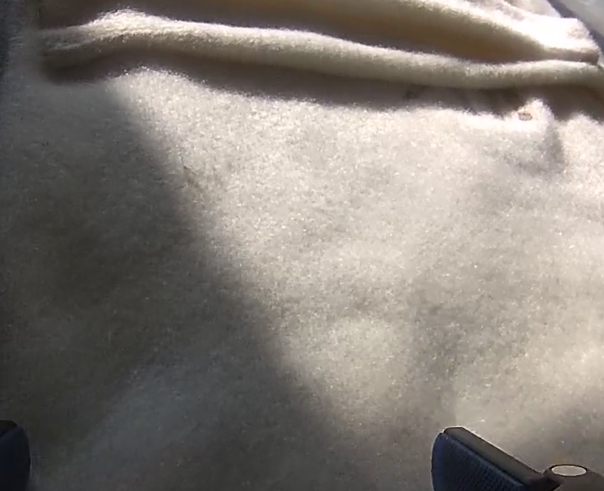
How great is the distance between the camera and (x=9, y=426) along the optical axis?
122 millimetres

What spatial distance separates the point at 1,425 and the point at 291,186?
156mm

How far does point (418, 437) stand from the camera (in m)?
0.192

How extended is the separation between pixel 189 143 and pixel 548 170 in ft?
0.671

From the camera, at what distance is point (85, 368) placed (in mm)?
168

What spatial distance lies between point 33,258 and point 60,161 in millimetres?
44

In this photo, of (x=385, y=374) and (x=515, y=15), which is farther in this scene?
(x=515, y=15)

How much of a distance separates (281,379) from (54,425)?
0.070 m

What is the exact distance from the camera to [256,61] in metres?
0.296

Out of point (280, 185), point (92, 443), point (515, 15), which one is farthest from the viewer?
point (515, 15)

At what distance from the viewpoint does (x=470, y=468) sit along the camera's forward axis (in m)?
0.120

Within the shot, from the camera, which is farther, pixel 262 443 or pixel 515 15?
pixel 515 15

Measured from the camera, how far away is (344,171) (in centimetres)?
26.7

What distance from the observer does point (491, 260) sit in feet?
0.858

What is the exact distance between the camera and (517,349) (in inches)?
9.24

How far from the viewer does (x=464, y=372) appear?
0.217m

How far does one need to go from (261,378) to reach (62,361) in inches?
2.35

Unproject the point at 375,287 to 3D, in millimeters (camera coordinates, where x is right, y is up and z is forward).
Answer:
(27, -15, 228)

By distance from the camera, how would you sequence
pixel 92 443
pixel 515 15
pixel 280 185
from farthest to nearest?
pixel 515 15
pixel 280 185
pixel 92 443

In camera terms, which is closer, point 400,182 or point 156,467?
point 156,467

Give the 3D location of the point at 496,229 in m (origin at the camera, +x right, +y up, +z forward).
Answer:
(0.089, 0.008, 0.277)

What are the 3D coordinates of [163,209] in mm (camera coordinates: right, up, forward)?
(-49, 13, 218)

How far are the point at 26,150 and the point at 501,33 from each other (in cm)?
30.7
